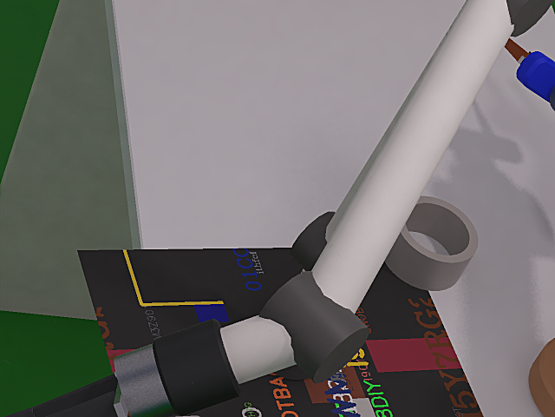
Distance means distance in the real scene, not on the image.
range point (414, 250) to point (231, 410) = 0.30 m.
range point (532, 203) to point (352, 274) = 0.74 m.
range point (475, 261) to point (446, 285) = 0.07 m.
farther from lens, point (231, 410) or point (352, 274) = Point (231, 410).
